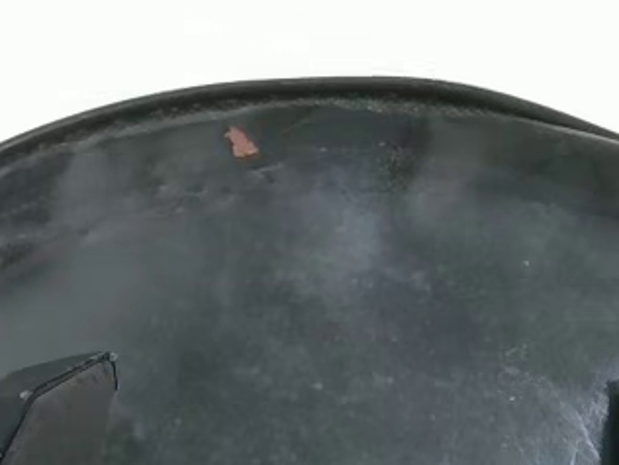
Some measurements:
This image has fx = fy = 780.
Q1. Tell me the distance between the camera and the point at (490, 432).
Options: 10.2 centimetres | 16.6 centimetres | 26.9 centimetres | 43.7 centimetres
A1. 10.2 centimetres

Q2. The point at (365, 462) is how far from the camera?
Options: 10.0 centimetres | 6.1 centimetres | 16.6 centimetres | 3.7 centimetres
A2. 10.0 centimetres

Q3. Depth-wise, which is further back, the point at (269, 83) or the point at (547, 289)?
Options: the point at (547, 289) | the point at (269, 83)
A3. the point at (269, 83)

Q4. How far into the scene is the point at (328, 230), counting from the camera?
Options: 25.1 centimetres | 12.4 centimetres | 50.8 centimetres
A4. 12.4 centimetres

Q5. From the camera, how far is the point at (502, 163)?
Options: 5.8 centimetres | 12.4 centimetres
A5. 12.4 centimetres

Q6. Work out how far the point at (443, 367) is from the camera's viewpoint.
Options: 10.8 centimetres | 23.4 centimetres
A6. 10.8 centimetres

